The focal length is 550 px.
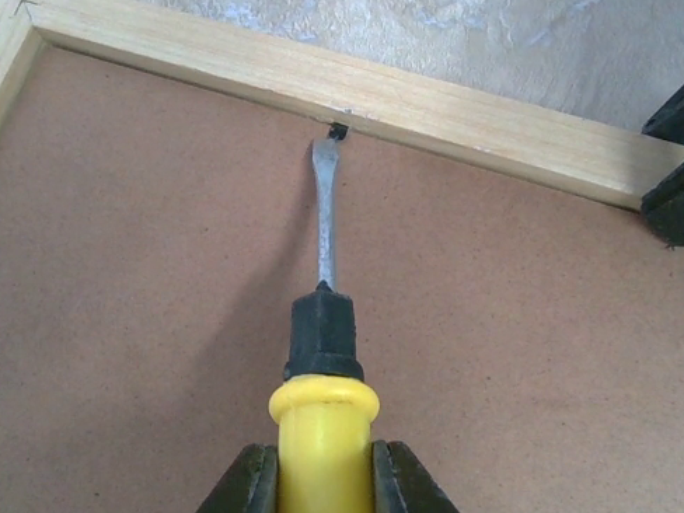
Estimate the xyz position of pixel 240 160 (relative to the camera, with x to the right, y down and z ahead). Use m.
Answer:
(-0.026, -0.025, 0.141)

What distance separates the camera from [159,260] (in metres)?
0.135

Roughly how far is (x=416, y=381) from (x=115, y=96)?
0.360ft

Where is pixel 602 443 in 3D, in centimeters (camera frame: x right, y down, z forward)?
(5.6, 4.1, 11.9)

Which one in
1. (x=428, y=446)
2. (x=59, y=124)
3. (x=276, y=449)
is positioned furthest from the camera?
(x=59, y=124)

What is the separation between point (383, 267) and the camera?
13.2cm

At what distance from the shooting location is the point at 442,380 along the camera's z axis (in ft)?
0.407

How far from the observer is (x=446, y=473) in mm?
119

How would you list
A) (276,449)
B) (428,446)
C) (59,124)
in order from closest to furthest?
(276,449)
(428,446)
(59,124)

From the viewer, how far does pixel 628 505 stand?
115mm

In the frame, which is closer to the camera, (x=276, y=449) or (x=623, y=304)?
(x=276, y=449)

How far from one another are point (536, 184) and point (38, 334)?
0.127m

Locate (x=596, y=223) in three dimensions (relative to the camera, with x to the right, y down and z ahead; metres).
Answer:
(0.060, -0.008, 0.132)

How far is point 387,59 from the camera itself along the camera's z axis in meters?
0.154

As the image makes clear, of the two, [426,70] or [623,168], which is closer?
[623,168]

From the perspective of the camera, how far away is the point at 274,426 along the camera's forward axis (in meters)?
0.123

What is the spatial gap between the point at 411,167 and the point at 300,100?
3.3cm

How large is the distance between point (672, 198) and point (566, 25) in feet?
0.208

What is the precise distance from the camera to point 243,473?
0.258 ft

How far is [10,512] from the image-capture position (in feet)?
0.394

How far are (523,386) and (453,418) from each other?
0.017m

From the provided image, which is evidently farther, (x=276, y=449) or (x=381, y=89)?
(x=381, y=89)

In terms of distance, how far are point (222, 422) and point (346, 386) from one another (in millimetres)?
48
